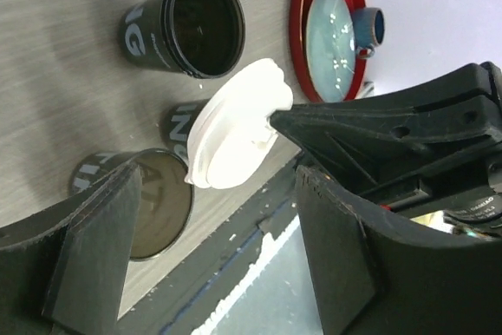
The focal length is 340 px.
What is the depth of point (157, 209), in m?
0.316
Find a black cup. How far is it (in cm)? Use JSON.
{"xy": [175, 126], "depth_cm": 35.5}
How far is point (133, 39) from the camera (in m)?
0.303
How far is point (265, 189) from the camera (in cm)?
54.6
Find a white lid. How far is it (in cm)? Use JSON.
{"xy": [231, 137], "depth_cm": 18.1}
